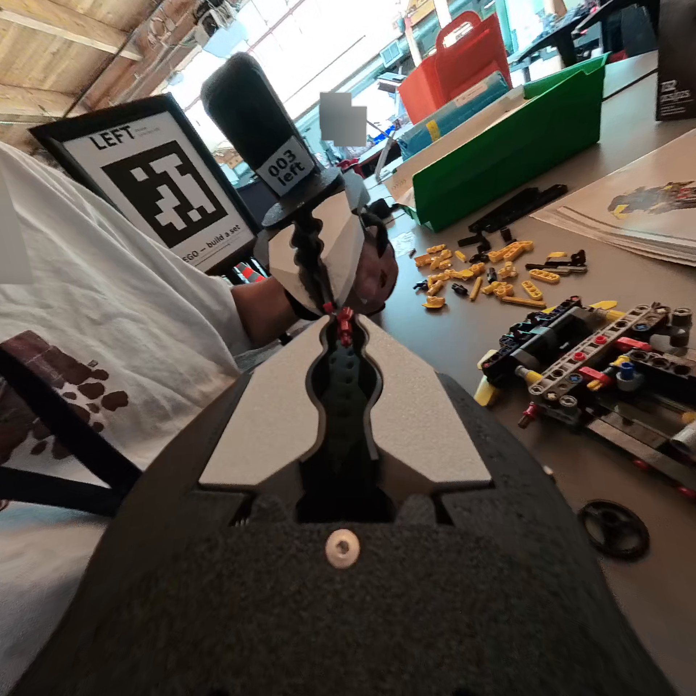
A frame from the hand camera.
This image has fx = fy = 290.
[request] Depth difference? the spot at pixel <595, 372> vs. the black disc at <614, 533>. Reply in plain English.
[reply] Measured from the camera, the spot at pixel <595, 372> sits behind the black disc at <614, 533> by 0.031 m.
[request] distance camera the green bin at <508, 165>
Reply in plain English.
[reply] The camera sees the green bin at <508, 165> at a depth of 0.450 m.
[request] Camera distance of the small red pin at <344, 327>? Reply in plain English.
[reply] The distance from the camera to the small red pin at <344, 327> is 0.132 m.
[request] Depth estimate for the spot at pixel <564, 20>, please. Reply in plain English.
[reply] From the lens, the spot at pixel <564, 20> is about 2.438 m away.
